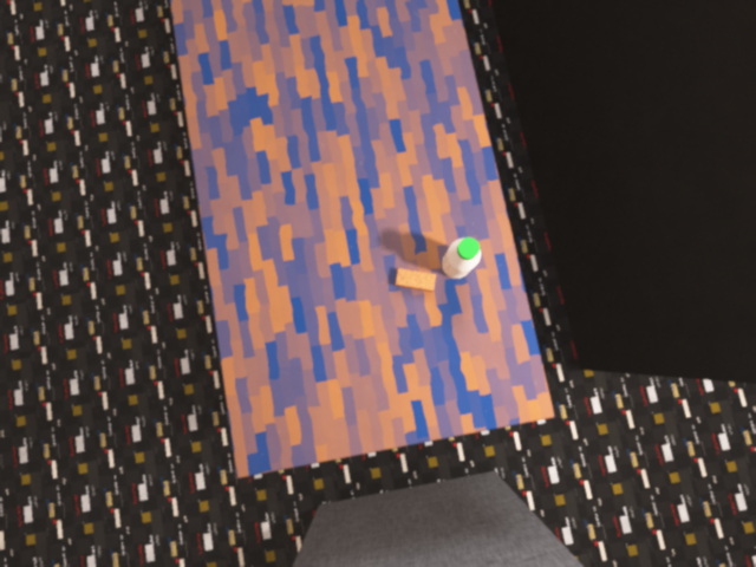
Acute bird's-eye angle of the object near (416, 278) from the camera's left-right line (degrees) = 10 degrees
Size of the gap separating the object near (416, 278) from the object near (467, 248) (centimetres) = 1.6cm
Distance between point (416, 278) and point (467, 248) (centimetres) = 13.1cm
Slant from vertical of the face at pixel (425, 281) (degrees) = 89 degrees
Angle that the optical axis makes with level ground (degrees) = 82 degrees
